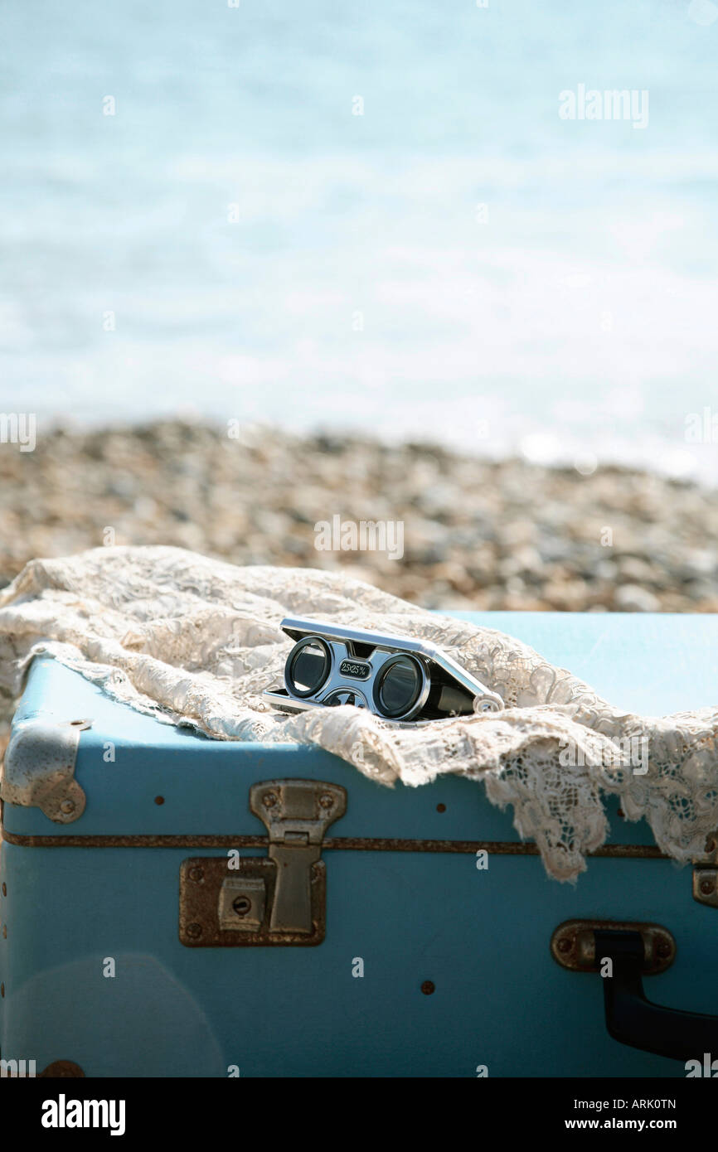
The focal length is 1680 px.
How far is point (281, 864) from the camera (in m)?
0.623
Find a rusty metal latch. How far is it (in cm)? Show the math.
Position in the image: (268, 878)
Edges: (207, 947), (337, 785)
Apparent size = √((337 − 207)² + (947 − 785)²) = 208 px
Actual size ≈ 7.7 cm
Depth = focal length × actual size / apparent size = 1680 × 7.7 / 208 = 62.2 cm
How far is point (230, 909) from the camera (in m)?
0.619
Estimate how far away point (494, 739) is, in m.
0.614
